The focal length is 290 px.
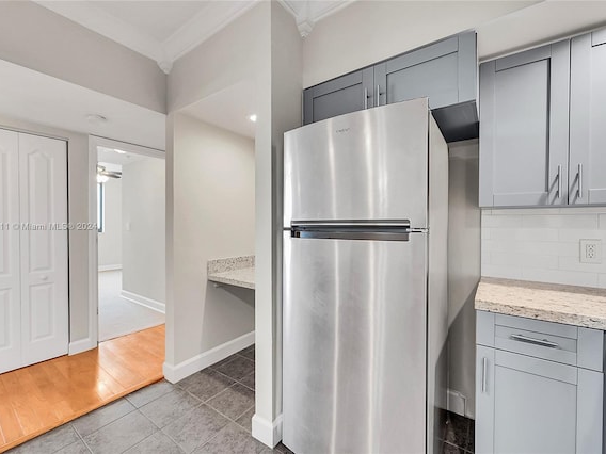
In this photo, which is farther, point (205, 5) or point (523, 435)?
point (205, 5)

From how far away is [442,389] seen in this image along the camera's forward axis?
1617 millimetres

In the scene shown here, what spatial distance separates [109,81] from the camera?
2.05 meters

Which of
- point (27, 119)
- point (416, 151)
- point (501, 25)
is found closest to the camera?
point (416, 151)

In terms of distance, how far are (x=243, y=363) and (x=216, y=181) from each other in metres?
1.71

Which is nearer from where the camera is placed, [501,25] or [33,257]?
[501,25]

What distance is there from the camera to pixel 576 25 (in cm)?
137

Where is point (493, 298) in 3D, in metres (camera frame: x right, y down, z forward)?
(0.90, 0.34, 1.36)

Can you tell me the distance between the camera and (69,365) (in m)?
2.58

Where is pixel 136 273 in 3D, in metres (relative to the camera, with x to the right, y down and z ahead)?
(-2.63, 0.73, 4.48)

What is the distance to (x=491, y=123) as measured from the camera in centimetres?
161

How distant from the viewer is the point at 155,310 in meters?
4.12

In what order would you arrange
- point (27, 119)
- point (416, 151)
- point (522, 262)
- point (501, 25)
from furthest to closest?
point (27, 119) → point (522, 262) → point (501, 25) → point (416, 151)

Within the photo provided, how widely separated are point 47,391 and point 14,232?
4.47 feet

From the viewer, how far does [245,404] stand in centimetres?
205

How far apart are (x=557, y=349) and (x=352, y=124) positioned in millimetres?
1290

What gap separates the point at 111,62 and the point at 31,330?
2.43m

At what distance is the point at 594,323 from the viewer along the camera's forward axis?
1.10m

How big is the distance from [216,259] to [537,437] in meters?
2.40

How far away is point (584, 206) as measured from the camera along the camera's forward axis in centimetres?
142

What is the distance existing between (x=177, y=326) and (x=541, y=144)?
2728mm

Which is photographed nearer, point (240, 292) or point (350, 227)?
point (350, 227)

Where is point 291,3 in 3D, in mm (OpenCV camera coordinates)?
(-72, -1410, 1805)
